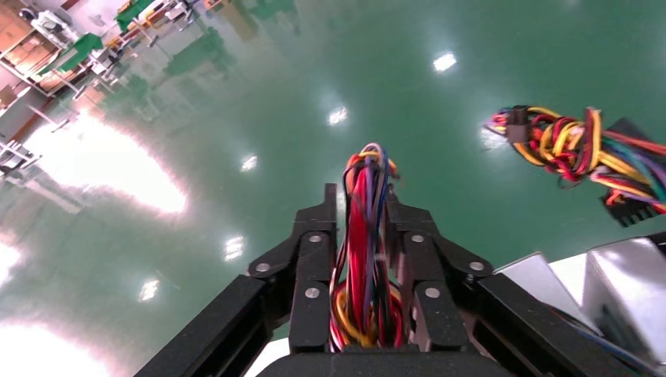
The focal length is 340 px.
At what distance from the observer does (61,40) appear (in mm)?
4901

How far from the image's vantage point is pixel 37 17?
468.1 cm

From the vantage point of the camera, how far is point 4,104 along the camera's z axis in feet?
15.403

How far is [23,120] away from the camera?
16.050 feet

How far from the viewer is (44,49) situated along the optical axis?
192.96 inches

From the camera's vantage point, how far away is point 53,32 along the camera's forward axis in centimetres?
481.5

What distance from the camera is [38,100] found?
16.999ft

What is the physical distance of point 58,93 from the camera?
18.045 feet

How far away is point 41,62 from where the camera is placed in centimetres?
496.1
